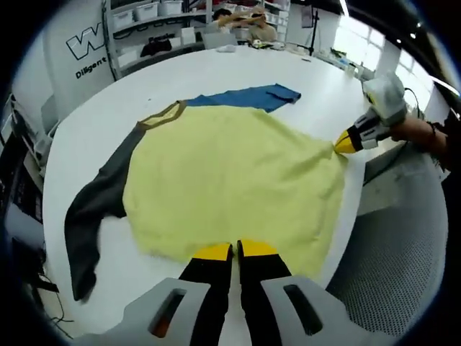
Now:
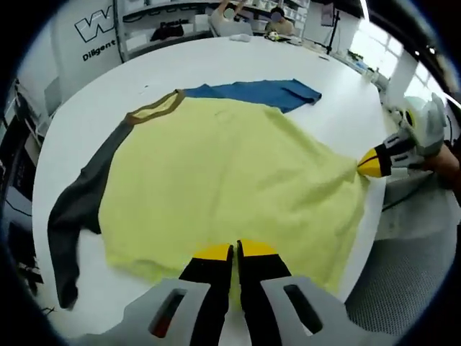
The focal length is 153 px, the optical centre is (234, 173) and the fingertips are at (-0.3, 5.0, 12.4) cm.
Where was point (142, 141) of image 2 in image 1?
[154, 144]
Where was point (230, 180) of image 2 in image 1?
[230, 165]
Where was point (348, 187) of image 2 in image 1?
[326, 162]
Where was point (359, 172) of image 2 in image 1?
[336, 151]
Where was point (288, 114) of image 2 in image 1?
[272, 113]
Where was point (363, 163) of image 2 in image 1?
[338, 143]
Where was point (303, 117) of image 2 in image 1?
[285, 114]
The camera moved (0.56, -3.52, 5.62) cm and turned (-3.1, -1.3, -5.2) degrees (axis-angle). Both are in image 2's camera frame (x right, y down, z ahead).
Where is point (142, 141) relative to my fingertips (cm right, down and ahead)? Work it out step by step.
In image 1: (154, 144)
Lens distortion: too large to triangulate
Depth by eye ≈ 20.2 cm
Right of the camera ≈ -14.0 cm
Down from the camera ≈ -4.8 cm
Offset = (right, down, depth) − fingertips = (-14.0, -4.8, 20.2) − (-0.3, 5.0, 12.4) = (-13.7, -9.8, 7.8) cm
Between the fingers? no
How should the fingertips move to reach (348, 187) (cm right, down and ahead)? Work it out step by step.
In image 1: (326, 162)
Lens distortion: too large to triangulate
Depth by eye ≈ 18.8 cm
Right of the camera ≈ 17.9 cm
Down from the camera ≈ 2.2 cm
Offset = (right, down, depth) − fingertips = (17.9, 2.2, 18.8) − (-0.3, 5.0, 12.4) = (18.2, -2.8, 6.4) cm
Between the fingers? no
